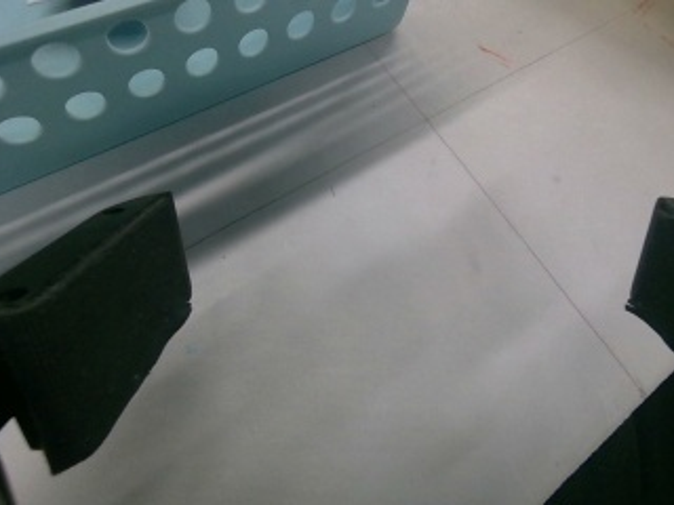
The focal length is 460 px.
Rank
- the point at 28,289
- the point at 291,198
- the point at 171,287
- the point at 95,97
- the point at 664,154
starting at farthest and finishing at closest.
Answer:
1. the point at 664,154
2. the point at 291,198
3. the point at 95,97
4. the point at 171,287
5. the point at 28,289

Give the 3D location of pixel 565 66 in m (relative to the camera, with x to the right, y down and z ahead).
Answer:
(0.088, -0.072, 0.167)

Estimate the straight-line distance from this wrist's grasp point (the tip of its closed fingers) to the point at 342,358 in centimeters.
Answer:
3.9

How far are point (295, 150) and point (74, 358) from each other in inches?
3.67

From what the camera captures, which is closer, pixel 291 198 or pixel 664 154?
pixel 291 198

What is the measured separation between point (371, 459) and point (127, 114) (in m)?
0.110

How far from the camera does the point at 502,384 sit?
0.123 meters

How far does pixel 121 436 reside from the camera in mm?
112

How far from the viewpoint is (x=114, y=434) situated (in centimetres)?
11.2

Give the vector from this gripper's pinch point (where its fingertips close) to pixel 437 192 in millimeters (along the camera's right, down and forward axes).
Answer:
(17, -14, 36)

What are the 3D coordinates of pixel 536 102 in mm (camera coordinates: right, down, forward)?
(72, -55, 159)

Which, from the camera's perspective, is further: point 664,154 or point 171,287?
point 664,154

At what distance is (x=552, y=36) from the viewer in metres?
0.172

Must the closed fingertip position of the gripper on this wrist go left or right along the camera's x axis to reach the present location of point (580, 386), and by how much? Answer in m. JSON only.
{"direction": "right", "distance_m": 0.055}

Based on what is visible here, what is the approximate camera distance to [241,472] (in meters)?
0.111

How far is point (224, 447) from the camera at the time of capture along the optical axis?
113mm

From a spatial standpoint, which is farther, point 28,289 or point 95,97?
point 95,97

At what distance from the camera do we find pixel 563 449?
0.118 meters

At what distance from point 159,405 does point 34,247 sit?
53 mm

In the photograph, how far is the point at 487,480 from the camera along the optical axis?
4.50 inches

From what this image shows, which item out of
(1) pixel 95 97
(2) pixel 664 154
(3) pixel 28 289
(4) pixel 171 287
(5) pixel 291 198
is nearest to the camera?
(3) pixel 28 289

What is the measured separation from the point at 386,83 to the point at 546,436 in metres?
0.121

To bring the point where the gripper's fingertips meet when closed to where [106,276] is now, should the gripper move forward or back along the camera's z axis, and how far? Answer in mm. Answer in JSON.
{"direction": "back", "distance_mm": 37}

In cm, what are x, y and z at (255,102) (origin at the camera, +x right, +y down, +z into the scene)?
(-2.5, -4.8, 14.7)

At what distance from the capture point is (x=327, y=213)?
13.6 cm

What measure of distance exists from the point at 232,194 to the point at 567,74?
13.2 centimetres

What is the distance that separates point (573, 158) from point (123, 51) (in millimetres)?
139
